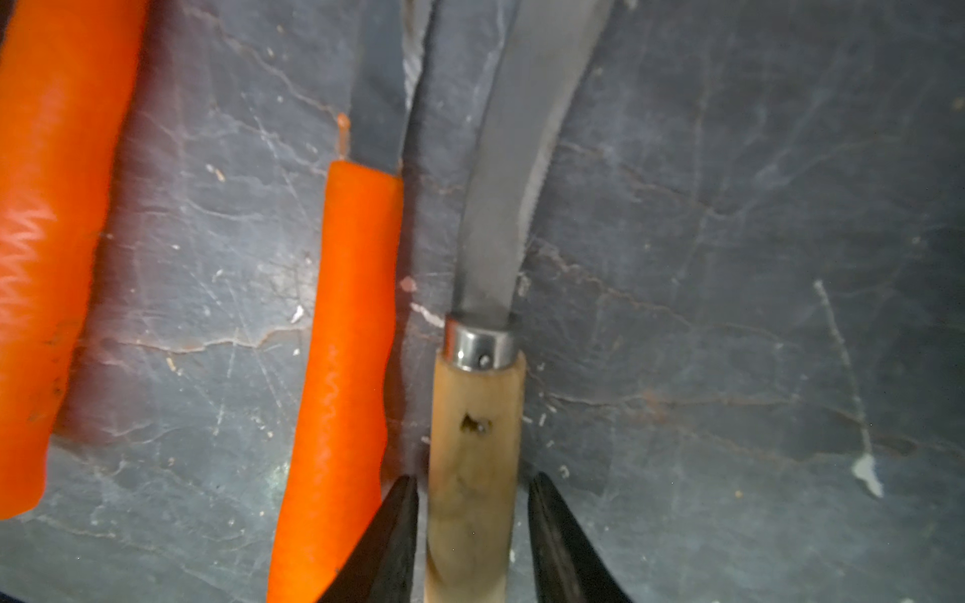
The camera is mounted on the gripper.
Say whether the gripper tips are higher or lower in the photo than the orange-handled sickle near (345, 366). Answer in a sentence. In the photo, the gripper tips appear lower than the orange-handled sickle near (345, 366).
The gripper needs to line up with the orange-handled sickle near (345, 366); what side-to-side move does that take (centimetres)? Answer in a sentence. The horizontal offset in the image from the tool tip to the orange-handled sickle near (345, 366) is 3.0 centimetres left.
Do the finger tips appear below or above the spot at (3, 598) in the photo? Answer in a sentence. In the photo, the finger tips are above the spot at (3, 598).
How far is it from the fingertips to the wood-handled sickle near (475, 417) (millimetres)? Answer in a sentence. The distance separating the wood-handled sickle near (475, 417) from the fingertips is 38 millimetres.
